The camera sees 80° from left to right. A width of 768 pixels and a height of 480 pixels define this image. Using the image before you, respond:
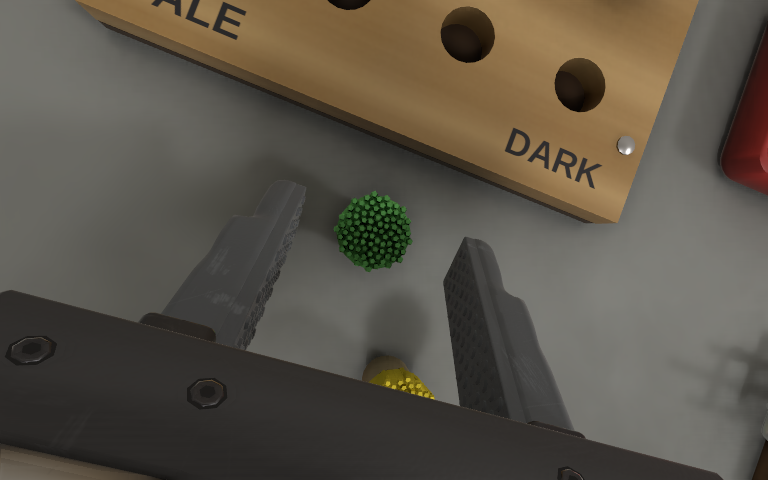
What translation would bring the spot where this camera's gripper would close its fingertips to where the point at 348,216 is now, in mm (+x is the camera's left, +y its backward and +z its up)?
(11, -9, 7)

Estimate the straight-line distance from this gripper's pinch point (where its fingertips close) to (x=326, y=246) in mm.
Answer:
56

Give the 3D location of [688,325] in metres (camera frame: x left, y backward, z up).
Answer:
(-0.151, -0.226, -0.042)

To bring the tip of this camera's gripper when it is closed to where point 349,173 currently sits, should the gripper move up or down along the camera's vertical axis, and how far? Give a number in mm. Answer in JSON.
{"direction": "up", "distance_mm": 29}

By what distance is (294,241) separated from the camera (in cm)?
20.2

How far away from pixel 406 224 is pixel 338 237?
25 mm

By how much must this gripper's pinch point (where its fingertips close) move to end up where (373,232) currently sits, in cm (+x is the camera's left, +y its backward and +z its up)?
(0.2, -1.0, 0.1)

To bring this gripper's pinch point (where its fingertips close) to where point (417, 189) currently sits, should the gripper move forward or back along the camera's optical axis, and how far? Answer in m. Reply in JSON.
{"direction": "forward", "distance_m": 0.055}

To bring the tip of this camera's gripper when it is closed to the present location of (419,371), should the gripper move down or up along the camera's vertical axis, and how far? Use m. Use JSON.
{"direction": "down", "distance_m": 0.062}

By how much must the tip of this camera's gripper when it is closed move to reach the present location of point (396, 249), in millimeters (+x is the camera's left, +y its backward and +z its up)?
(-6, -12, -5)

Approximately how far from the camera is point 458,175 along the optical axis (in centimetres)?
21.0

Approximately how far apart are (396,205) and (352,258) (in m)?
0.025

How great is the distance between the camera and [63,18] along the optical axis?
18.9 centimetres

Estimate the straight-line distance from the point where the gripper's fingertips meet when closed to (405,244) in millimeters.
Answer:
16

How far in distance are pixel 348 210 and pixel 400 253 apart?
24mm

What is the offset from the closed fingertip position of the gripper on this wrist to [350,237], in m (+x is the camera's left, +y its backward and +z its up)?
(0.010, -0.009, 0.000)

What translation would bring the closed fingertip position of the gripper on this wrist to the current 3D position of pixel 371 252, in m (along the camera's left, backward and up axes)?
(0.003, -0.009, -0.006)

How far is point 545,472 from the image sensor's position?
0.063 meters

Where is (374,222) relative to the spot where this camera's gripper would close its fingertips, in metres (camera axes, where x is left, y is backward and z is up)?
(0.002, -0.012, 0.005)

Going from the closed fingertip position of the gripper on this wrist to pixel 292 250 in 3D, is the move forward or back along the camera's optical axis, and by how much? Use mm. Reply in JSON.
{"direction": "forward", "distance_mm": 49}
